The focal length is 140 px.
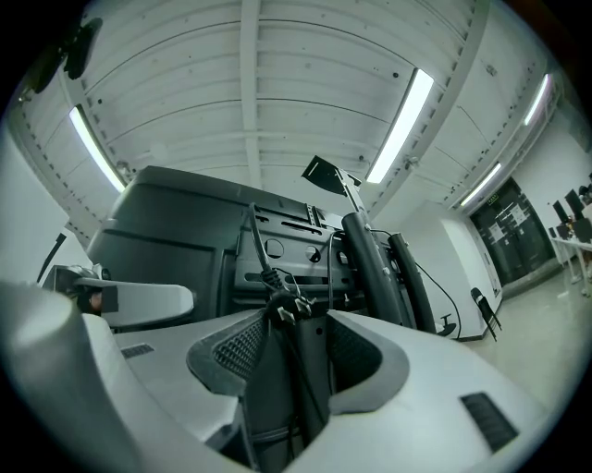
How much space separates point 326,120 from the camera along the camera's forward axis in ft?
3.668

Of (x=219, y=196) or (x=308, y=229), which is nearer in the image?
(x=308, y=229)

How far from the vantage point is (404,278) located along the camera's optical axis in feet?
1.084

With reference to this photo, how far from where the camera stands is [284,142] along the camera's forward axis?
130.7 cm

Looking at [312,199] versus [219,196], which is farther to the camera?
[312,199]

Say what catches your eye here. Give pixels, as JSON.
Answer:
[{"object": "cord", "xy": [257, 245]}]

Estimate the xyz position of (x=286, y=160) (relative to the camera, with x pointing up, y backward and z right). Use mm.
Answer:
(963, -1500, -119)

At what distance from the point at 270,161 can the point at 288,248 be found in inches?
63.86

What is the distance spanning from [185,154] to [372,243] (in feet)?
6.397

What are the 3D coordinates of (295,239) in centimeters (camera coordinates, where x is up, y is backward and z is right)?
(0.4, -22.1, -0.1)

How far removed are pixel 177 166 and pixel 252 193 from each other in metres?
1.764

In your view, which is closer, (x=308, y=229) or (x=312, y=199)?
(x=308, y=229)

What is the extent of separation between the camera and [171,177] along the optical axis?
0.277 m

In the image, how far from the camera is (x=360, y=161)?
153.9 cm

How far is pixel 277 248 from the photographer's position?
0.678 ft

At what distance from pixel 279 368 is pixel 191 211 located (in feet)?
1.112

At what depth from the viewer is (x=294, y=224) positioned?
0.238 metres

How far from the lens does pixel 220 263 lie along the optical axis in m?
0.226
